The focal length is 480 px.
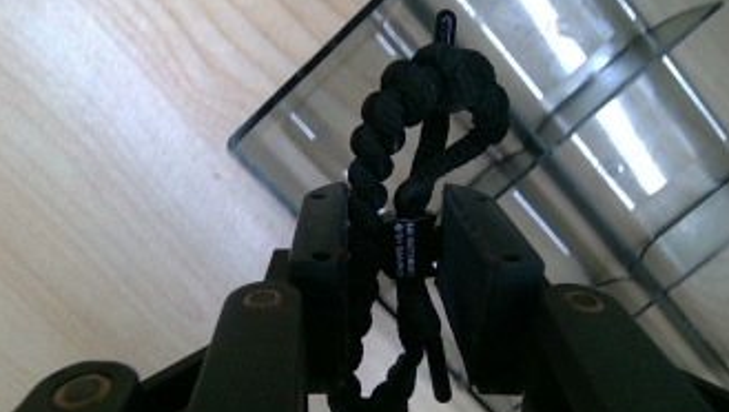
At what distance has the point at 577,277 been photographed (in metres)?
0.173

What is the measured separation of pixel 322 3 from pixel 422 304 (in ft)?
0.337

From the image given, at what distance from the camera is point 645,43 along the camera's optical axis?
15.2 centimetres

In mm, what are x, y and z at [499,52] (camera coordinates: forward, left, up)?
(154, -43, 49)

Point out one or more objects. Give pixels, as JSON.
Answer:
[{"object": "clear plastic organiser tray", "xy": [599, 109]}, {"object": "black braided cord bracelet", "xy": [408, 109]}]

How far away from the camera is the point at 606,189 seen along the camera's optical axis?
0.541ft

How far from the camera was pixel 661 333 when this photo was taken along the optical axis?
17.9 centimetres

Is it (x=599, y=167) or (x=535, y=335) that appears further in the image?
(x=599, y=167)

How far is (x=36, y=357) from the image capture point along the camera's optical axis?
17.6 centimetres

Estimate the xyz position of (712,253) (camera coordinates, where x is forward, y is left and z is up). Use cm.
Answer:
(17.2, -12.3, -1.7)

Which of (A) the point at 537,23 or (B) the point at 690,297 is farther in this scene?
(B) the point at 690,297

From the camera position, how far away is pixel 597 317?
6.7 centimetres

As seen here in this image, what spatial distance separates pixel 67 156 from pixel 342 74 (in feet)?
0.316

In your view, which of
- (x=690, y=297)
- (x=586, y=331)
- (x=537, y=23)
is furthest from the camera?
(x=690, y=297)

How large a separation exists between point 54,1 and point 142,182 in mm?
62

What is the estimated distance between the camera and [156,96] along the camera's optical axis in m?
0.156

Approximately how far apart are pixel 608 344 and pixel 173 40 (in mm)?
147

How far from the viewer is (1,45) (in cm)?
15.1
